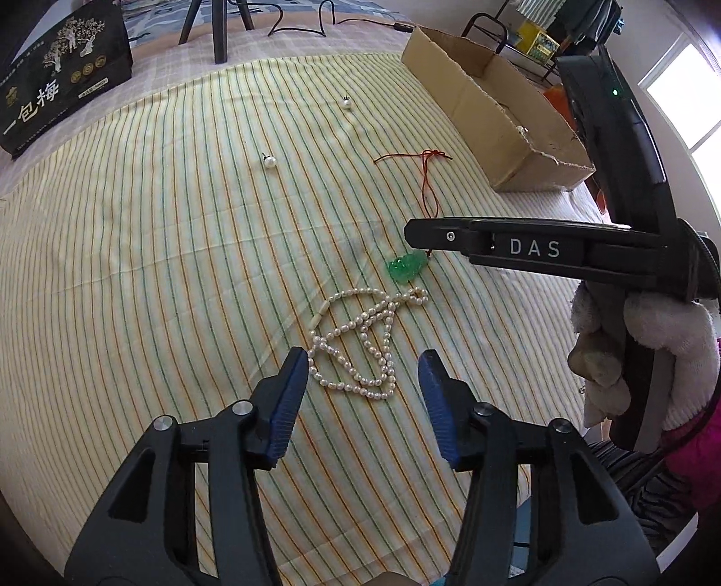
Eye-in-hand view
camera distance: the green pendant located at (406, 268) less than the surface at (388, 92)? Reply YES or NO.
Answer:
YES
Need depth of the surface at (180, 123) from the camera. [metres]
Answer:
0.169 metres
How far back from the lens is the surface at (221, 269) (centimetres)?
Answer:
14.3 centimetres
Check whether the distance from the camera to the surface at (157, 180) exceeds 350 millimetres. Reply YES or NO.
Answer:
NO
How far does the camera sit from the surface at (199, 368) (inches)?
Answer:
4.8 inches
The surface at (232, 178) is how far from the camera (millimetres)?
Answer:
164 millimetres
